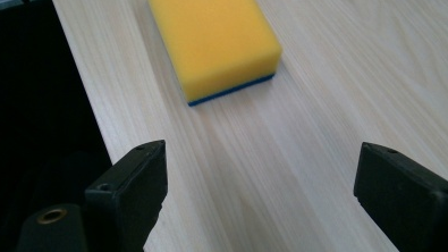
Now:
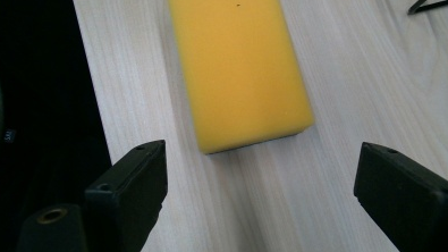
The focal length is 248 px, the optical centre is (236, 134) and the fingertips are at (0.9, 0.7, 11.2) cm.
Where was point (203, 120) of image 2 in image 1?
[183, 59]
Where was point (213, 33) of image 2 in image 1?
out of view
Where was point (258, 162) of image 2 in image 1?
[242, 111]
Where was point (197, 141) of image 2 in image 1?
[180, 85]
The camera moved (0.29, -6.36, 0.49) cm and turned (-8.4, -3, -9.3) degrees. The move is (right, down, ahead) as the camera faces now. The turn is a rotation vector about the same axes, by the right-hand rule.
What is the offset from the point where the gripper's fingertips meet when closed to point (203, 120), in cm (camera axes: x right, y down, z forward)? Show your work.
Same point in image 1: (183, 59)
Lens distortion: small
Without the rotation = (183, 59) rotated by (8.4, 3, 9.3) degrees = (210, 11)
Shift in y = 11 - 120 = -109 px
Pixels from centre = 11 - 134 = -123 px
Depth = (focal length * move down - pixels from centre * move ahead) / shift = (248 * (-6.36) - (-123) * 0.49) / (-109) = (-1577.28 - (-60.27)) / (-109) = -1517.01 / (-109) = 13.9 cm
Right of the camera = (x - centre x) * depth / focal length = (203 - 236) * 13.9 / 248 = -1.8 cm
Down from the camera = (y - centre y) * depth / focal length = (120 - 134) * 13.9 / 248 = -0.8 cm
From the fingertips = (right, down, depth) - fingertips = (-1.8, -0.8, 13.9) - (0.9, 0.7, 11.2) = (-2.7, -1.5, 2.7) cm
Would the fingertips close on that exact spot? no
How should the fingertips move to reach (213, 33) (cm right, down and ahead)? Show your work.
Same point in image 1: out of view, so can't triangulate
Depth ~ 14.8 cm
Right of the camera = (x - centre x) * depth / focal length = (213 - 236) * 14.8 / 248 = -1.4 cm
Down from the camera = (y - centre y) * depth / focal length = (33 - 134) * 14.8 / 248 = -6.0 cm
From the fingertips = (right, down, depth) - fingertips = (-1.4, -6.0, 14.8) - (0.9, 0.7, 11.2) = (-2.3, -6.7, 3.6) cm
Would the fingertips close on that exact spot? no
